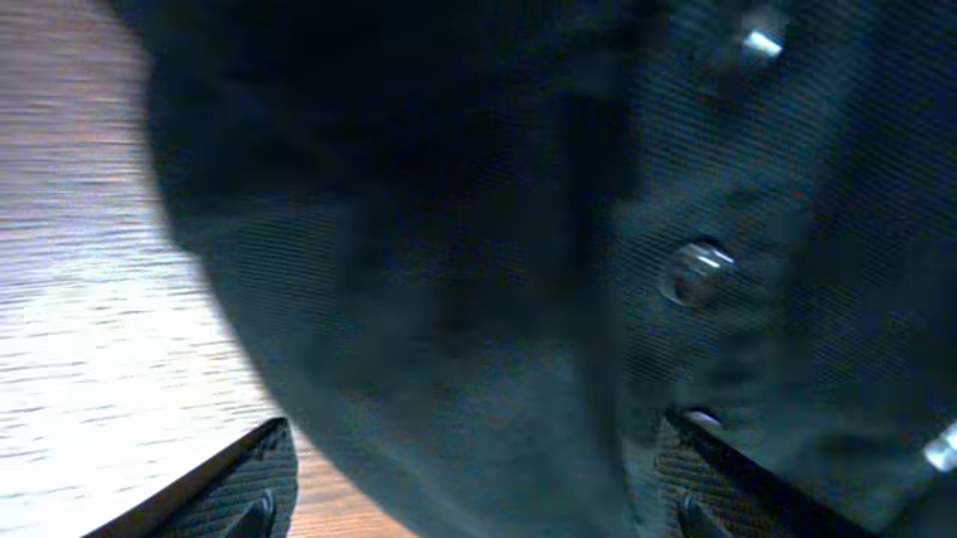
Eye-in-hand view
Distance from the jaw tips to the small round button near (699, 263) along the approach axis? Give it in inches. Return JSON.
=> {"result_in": 1.0}
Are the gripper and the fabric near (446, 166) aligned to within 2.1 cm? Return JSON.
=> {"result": false}
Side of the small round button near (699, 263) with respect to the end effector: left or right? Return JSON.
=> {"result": "right"}
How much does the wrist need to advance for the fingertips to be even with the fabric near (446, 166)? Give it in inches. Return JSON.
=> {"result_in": 0.9}
